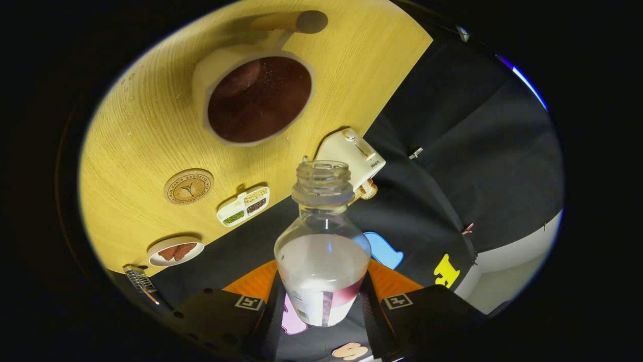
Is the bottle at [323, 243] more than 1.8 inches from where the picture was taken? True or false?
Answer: true
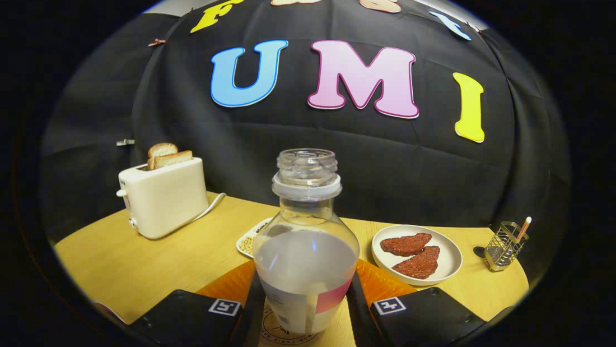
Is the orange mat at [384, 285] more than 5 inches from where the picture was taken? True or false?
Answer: false
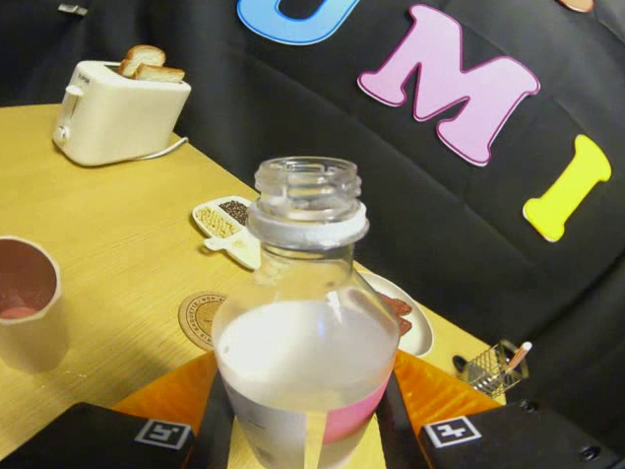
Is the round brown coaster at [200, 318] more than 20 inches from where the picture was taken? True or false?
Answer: false
